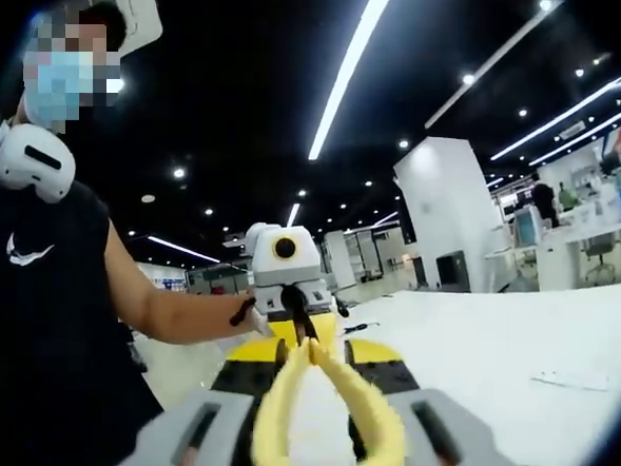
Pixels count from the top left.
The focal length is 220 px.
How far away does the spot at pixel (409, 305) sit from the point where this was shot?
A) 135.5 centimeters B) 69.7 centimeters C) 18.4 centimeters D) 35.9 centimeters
A

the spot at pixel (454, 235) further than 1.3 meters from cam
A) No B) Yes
B

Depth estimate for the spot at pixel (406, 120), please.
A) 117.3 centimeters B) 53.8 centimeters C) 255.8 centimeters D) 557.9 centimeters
C

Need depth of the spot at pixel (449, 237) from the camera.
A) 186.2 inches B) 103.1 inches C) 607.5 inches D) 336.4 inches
B

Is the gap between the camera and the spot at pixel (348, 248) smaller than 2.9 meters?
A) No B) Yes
A

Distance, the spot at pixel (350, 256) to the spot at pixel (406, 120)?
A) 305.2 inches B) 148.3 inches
B

